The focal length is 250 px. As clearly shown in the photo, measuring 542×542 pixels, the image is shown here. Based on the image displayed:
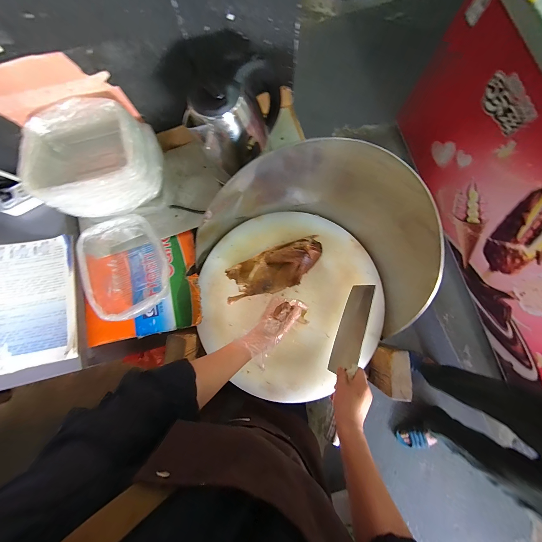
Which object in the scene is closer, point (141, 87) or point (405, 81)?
point (141, 87)

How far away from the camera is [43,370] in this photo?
0.55 meters

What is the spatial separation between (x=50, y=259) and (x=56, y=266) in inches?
0.98

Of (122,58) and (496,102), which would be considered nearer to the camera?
(122,58)

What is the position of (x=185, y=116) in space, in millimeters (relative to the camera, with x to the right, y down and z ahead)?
(-151, -273, 434)

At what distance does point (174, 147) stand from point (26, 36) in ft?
1.00

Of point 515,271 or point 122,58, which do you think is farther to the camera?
point 515,271

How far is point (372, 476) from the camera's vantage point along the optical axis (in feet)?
1.18

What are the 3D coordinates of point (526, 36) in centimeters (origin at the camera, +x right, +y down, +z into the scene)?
(84.2, -77.4, 81.0)

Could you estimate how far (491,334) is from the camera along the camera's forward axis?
1250mm

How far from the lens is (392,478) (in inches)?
49.50

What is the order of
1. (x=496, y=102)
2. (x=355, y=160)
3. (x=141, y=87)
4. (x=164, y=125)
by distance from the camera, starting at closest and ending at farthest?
1. (x=355, y=160)
2. (x=141, y=87)
3. (x=164, y=125)
4. (x=496, y=102)

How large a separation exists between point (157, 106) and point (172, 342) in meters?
0.54

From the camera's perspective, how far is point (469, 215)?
1161 millimetres

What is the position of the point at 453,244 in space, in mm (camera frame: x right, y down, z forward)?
(965, -141, 1296)

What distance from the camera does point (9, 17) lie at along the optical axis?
372mm

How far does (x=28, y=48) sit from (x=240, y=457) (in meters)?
0.69

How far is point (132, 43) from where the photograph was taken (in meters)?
0.45

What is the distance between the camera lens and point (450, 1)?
1.53m

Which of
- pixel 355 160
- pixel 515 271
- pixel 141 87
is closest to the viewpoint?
pixel 355 160

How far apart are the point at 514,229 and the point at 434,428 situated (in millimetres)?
941

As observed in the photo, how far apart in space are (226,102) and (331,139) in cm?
18.8

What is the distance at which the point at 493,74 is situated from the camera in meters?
0.91
